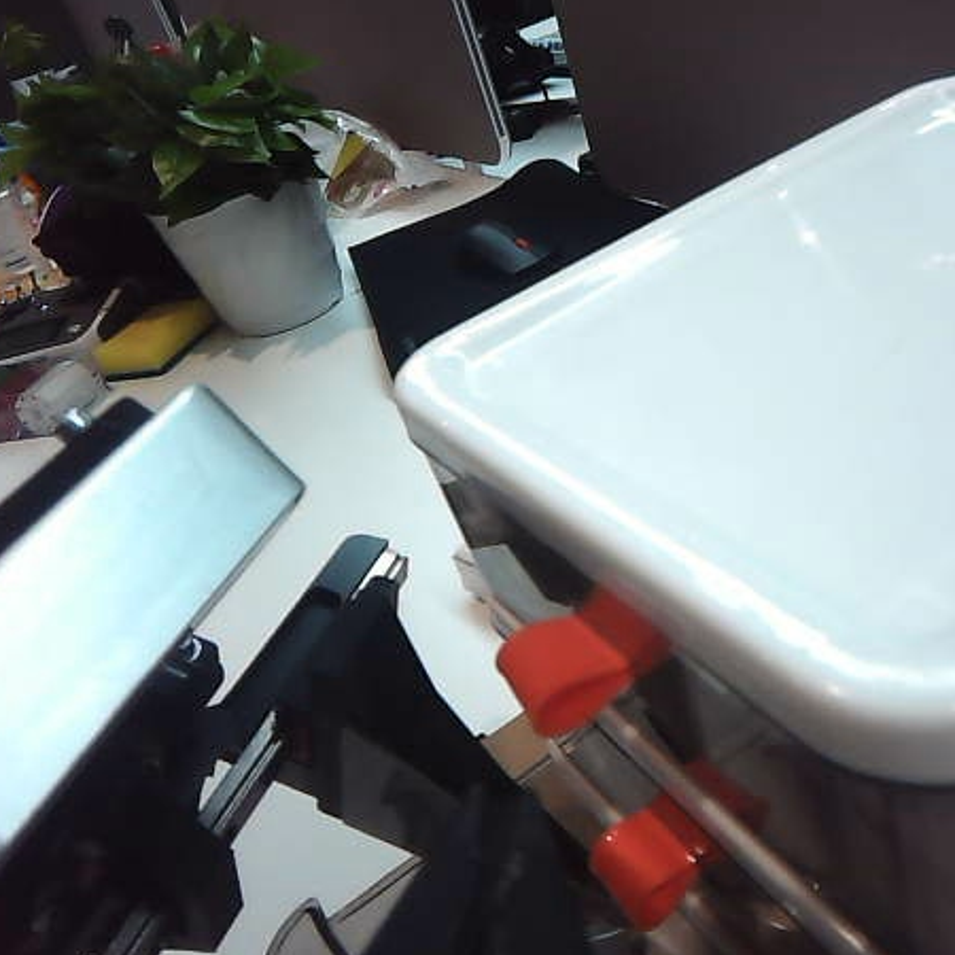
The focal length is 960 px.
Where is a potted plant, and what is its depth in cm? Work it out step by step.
Position in the image: (185, 136)
Endpoints: (158, 227), (279, 47)
Apparent span = sqrt((279 - 158)^2 + (227 - 47)^2) = 217 px
Physical span: about 19.2 cm
Distance = focal length * physical span / apparent span = 960 * 19.2 / 217 = 84.9 cm
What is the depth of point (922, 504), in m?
0.12
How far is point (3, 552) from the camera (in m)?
0.12
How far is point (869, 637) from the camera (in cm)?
10.3
